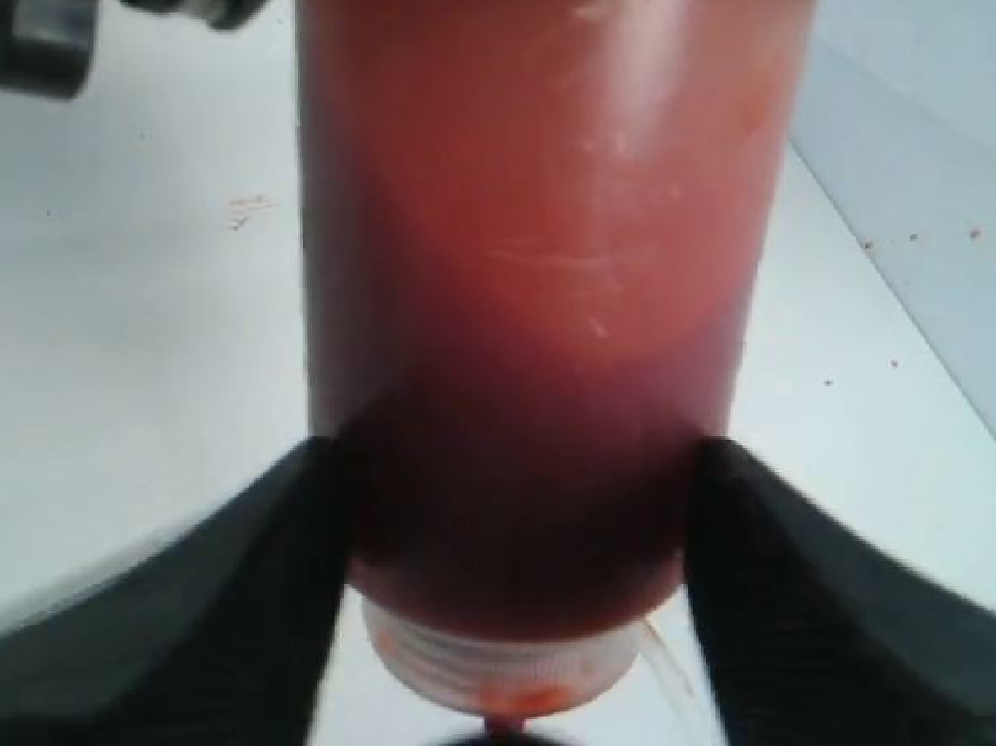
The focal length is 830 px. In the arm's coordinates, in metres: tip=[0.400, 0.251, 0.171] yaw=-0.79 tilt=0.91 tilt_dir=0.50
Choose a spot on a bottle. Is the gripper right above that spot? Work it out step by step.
Bottle: pixel (523, 241)
Where the gripper would land: (515, 541)
Error right in the image ~ -0.016 m
Error up in the image ~ 0.022 m
Image right, in the arm's axes = (cos(yaw), sin(yaw)) = (cos(-0.79), sin(-0.79)) = (0.704, -0.710)
Image up, in the arm's axes = (-sin(yaw), cos(yaw)) = (0.710, 0.704)
Move = error right * image right + error up * image up = -0.016 * (0.704, -0.710) + 0.022 * (0.710, 0.704) = (0.004, 0.027) m
Goal = tip + move = (0.400, 0.251) + (0.004, 0.027) = (0.404, 0.278) m
Distance to move = sqrt(0.004**2 + 0.027**2) = 0.027 m
Lined up (within 0.02 m)? 0.027 >= 0.02, so no
